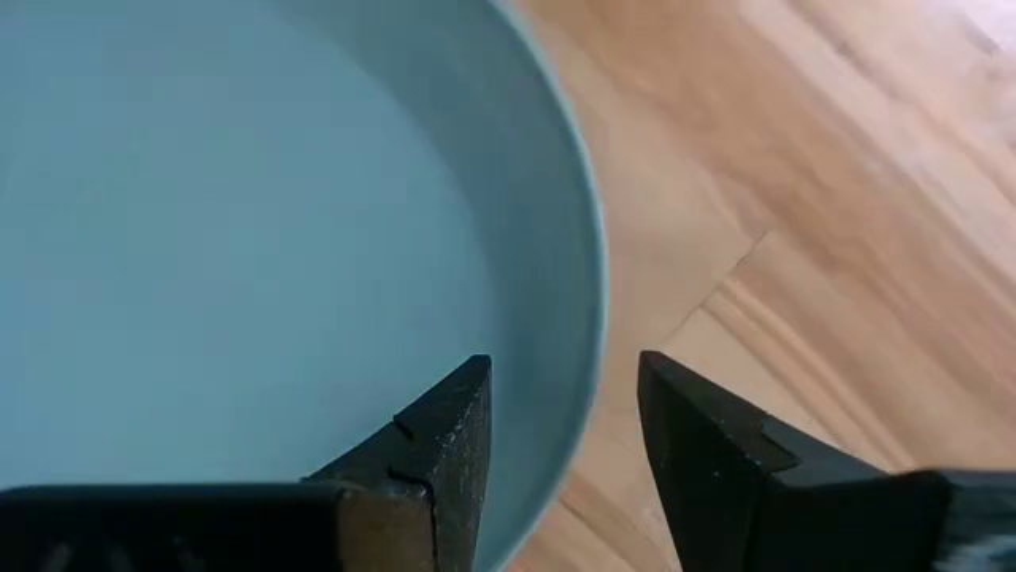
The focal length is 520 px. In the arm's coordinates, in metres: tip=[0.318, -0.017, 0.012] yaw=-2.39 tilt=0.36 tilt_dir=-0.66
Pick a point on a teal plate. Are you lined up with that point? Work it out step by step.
Teal plate: at (302, 212)
Going straight down, the gripper lands at: (564, 365)
Error right in the picture ≈ -0.065 m
Error up in the picture ≈ 0.037 m
Picture right, in the arm's axes = (cos(yaw), sin(yaw)) = (cos(-2.39), sin(-2.39)) = (-0.731, -0.683)
Picture up, in the arm's axes = (-sin(yaw), cos(yaw)) = (0.683, -0.731)
Move = error right × picture right + error up × picture up = -0.065 × (-0.731, -0.683) + 0.037 × (0.683, -0.731) = (0.073, 0.017) m
New position = tip + move = (0.318, -0.017) + (0.073, 0.017) = (0.391, 0.000) m
Distance to move = √(0.073² + 0.017²) = 0.075 m
Lined up (within 0.02 m)? 0.075 ≥ 0.02, so no
